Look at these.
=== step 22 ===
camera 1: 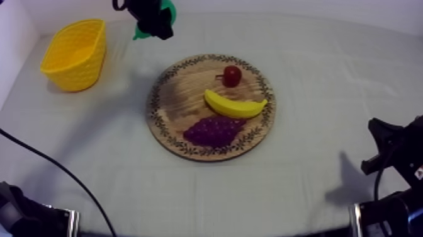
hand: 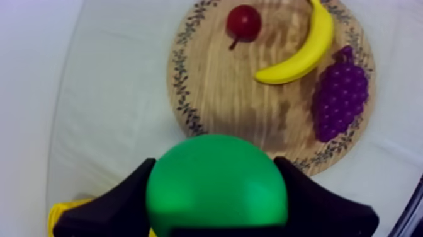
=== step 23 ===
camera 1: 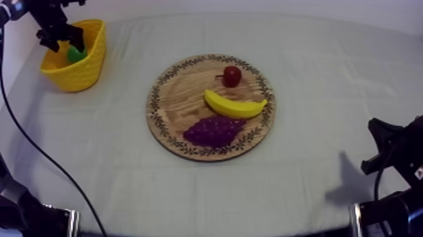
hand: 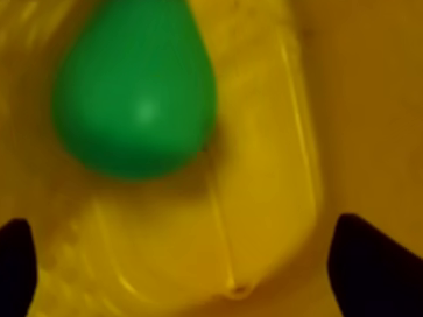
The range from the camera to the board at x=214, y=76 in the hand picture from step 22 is 0.378m.
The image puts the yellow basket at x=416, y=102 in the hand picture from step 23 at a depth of 0.156m.
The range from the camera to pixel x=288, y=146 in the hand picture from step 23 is 0.222m.
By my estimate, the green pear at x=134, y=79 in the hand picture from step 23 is 0.163m from the camera.
